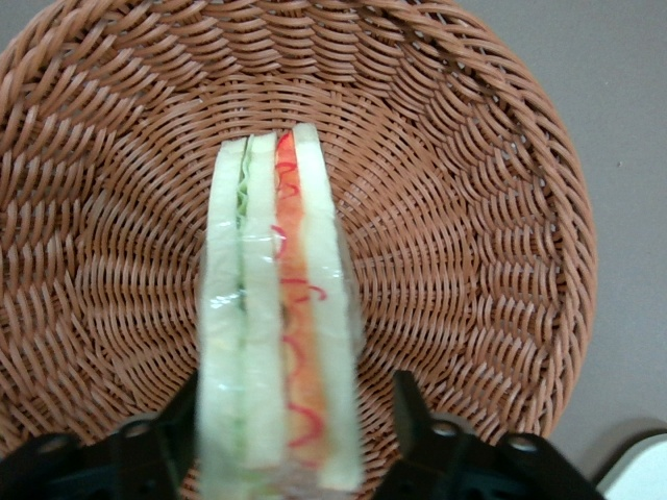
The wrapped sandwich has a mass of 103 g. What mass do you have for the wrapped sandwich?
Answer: 103 g
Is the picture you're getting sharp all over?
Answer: No, the nearest parts look a bit blurry.
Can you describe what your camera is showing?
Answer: A plastic-wrapped sandwich with green and orange fillings is between two black gripper fingers above a round brown wicker basket on a grey surface.
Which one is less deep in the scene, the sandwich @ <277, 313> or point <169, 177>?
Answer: the sandwich @ <277, 313>
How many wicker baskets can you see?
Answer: There is one wicker basket.
